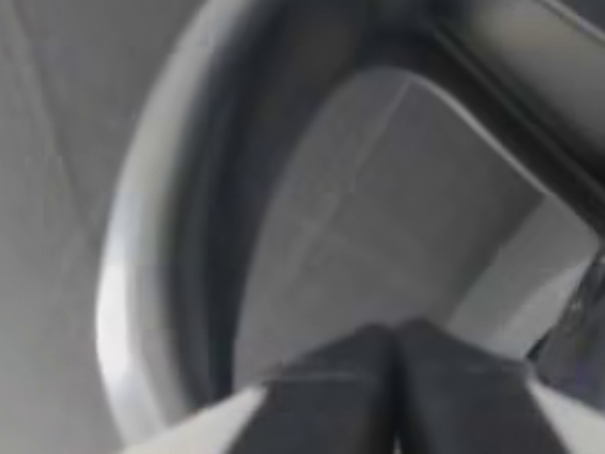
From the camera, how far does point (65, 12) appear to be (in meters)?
0.44

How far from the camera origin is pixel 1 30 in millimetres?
448

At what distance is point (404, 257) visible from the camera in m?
0.45

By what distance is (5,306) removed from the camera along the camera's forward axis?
1.602 ft
